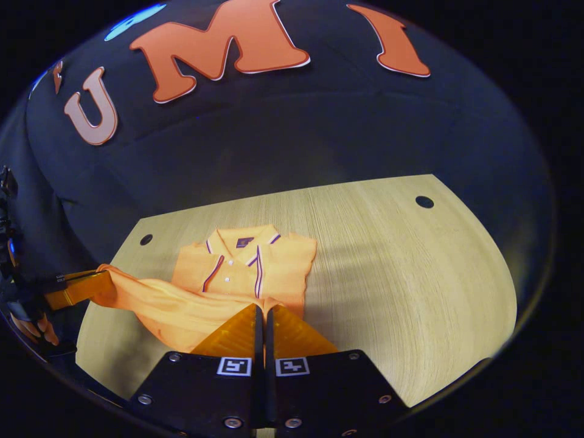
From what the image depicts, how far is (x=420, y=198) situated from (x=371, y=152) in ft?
0.642

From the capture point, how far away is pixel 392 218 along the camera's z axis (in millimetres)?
419

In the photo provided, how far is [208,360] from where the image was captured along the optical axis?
0.057 meters

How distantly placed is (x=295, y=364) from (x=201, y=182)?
55.6 centimetres

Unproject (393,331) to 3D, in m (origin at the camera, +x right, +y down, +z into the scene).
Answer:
(0.163, 0.187, 0.220)

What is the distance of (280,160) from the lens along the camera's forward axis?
0.483 m

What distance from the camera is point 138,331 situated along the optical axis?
0.764 ft

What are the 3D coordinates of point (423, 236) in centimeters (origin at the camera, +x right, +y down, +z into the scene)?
(29.2, 3.9, 35.8)

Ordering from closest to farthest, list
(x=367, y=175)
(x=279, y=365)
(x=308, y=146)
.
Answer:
1. (x=279, y=365)
2. (x=308, y=146)
3. (x=367, y=175)

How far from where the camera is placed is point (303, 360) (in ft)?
0.212

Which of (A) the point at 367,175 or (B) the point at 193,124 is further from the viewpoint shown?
(A) the point at 367,175

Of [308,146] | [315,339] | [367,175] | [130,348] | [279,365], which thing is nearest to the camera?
[279,365]

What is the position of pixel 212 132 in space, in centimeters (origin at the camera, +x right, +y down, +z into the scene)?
(-17.6, -23.3, 38.9)

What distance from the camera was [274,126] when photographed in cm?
39.8

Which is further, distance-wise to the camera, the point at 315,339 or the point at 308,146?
the point at 308,146

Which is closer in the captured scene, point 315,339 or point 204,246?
point 315,339

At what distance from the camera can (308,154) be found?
0.476 m

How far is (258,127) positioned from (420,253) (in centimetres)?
45.9

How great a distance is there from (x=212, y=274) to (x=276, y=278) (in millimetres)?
132

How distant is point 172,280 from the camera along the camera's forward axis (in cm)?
33.6

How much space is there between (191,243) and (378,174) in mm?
571

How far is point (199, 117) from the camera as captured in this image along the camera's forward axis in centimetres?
34.8

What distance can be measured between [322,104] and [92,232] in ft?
2.763
